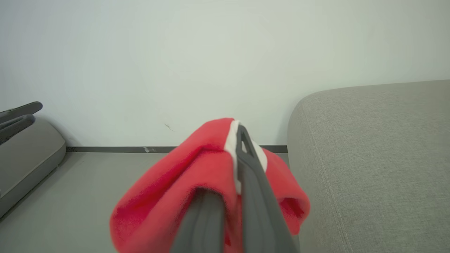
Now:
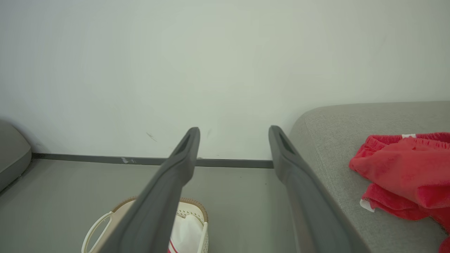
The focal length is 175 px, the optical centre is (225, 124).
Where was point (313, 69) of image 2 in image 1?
[310, 57]
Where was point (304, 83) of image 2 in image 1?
[302, 71]
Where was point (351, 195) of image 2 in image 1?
[332, 158]
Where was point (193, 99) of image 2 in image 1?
[204, 91]
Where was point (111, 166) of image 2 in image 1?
[135, 155]
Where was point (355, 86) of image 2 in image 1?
[351, 70]
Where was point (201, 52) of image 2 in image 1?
[209, 48]
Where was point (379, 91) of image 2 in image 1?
[375, 74]
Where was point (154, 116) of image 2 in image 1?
[171, 108]
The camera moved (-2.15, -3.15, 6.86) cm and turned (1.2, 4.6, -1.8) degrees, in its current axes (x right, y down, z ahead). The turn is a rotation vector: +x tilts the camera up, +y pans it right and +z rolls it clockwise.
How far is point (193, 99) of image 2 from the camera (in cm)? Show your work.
In image 1: (204, 91)
Lens distortion: small
Corrected for the turn = (204, 91) rotated by (-1.2, -4.6, 1.8) degrees = (191, 94)
Shift in y = 94 - 99 = -5 px, too small to triangulate
Depth ≈ 58.9 cm
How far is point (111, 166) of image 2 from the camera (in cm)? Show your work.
In image 1: (135, 155)
Lens distortion: small
Corrected for the turn = (135, 155) rotated by (-1.2, -4.6, 1.8) degrees = (115, 157)
Shift in y = 157 - 166 = -9 px, too small to triangulate
Depth ≈ 85.9 cm
